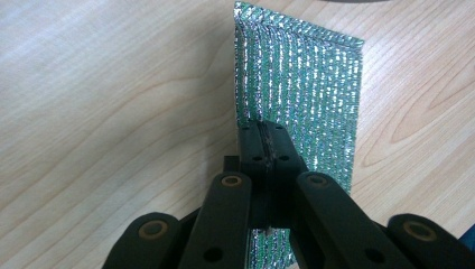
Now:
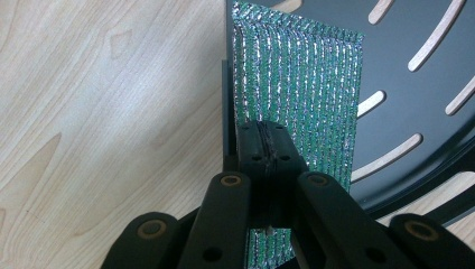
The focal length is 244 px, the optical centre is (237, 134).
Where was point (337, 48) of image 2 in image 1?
moved
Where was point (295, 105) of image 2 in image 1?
moved
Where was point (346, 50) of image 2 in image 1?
moved
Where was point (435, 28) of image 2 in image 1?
out of view
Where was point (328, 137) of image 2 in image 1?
moved
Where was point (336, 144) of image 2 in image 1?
moved
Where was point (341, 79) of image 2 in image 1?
moved
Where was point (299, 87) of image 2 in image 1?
moved
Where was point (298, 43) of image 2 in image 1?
moved
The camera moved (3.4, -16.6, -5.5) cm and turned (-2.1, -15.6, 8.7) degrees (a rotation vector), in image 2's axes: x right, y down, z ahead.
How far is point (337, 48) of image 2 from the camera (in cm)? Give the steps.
Match in image 1: it moved, so can't triangulate
Depth by eye ≈ 13.1 cm
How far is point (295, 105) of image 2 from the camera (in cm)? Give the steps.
Match in image 1: it moved, so can't triangulate
Depth by eye ≈ 12.8 cm
